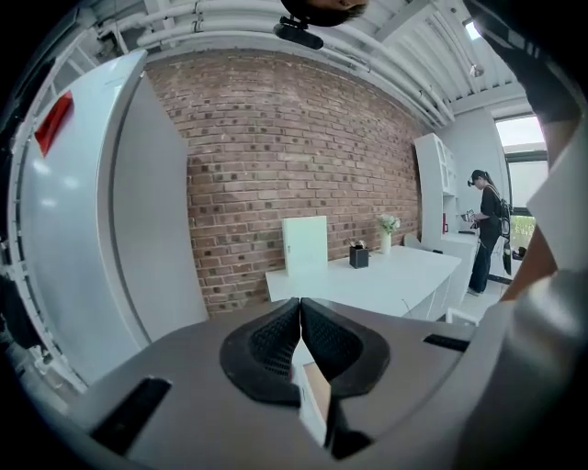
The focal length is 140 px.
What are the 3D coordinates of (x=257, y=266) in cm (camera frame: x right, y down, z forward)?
(-22.5, 20.2, 80.1)

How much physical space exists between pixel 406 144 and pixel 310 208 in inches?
59.66

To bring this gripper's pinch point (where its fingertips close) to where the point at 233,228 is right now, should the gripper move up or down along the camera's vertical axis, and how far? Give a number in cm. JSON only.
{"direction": "up", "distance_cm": 8.0}

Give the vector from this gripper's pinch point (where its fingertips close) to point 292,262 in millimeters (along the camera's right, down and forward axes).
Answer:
(-24, 109, 648)

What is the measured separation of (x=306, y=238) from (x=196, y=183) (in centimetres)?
68.2

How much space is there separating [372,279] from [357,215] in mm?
525

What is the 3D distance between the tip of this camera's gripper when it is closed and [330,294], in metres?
0.547

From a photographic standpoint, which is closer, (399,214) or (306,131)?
(306,131)

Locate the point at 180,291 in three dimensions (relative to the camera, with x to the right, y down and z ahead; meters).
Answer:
(-0.449, 0.230, 0.429)

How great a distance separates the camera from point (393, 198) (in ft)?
3.764

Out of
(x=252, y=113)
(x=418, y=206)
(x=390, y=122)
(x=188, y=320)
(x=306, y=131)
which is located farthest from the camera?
(x=418, y=206)

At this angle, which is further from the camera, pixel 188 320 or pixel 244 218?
pixel 244 218

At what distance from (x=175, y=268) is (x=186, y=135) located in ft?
2.422

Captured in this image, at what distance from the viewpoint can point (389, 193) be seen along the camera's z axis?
1.118 m

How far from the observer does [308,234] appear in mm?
756

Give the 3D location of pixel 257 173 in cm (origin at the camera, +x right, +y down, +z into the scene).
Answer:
(-21.6, -33.8, 74.6)

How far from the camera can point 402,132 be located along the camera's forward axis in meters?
1.166

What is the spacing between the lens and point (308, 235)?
757 mm

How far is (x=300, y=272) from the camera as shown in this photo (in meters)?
0.785

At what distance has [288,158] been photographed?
0.795m

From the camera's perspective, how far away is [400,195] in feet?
3.886

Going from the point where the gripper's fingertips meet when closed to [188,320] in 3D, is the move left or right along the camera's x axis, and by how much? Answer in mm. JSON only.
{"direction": "left", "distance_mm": 450}

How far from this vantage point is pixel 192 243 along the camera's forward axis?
0.664 metres

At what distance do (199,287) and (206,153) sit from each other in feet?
2.466

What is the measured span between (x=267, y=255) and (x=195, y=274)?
417 millimetres

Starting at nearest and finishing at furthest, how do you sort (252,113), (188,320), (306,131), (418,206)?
(188,320) < (252,113) < (306,131) < (418,206)

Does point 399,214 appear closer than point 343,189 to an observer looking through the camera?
No
